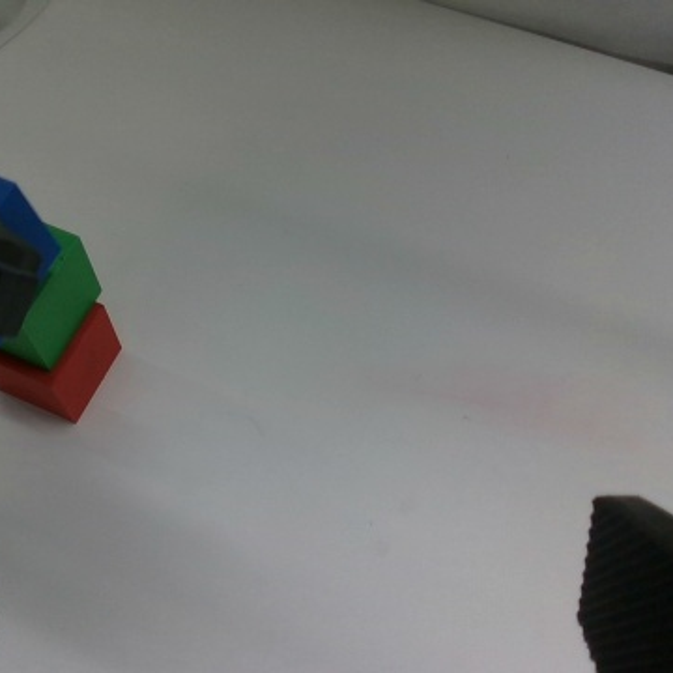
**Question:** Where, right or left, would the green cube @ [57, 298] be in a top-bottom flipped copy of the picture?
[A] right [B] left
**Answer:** B

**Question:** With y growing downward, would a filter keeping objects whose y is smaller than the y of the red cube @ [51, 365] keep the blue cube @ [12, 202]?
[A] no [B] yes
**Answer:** B

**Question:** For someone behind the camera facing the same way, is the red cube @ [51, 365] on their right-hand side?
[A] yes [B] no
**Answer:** B

